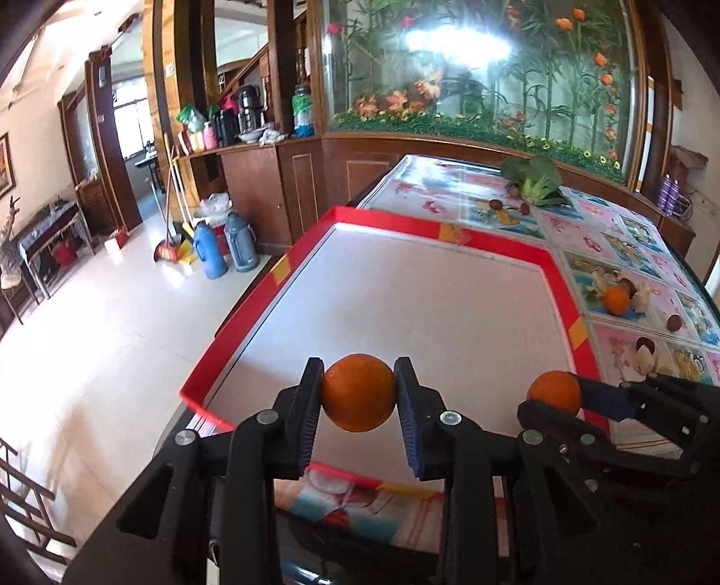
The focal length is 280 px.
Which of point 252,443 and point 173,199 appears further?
point 173,199

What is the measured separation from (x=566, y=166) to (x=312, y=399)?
1.549m

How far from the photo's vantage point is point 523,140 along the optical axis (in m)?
1.041

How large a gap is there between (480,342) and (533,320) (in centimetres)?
6.9

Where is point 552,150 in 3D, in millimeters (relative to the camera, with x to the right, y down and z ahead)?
(1003, -748, 1003)

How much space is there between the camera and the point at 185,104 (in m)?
1.265

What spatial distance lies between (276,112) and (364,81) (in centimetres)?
50.9

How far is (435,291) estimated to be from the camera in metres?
0.242

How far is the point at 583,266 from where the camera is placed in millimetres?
287

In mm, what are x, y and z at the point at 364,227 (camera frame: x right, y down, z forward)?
(9, -81, 318)

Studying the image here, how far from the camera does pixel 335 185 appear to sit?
1.478 metres

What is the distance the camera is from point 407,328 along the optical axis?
0.680 ft

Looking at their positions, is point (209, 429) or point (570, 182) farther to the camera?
point (570, 182)

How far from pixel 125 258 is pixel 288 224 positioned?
73.14 inches

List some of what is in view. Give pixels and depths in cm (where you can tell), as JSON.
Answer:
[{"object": "tablecloth", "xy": [630, 234]}, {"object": "leafy green vegetable", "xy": [536, 180], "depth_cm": 41.8}]

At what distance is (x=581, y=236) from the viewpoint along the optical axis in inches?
13.89

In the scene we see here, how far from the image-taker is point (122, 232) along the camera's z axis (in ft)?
7.190

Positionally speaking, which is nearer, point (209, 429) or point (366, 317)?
point (209, 429)
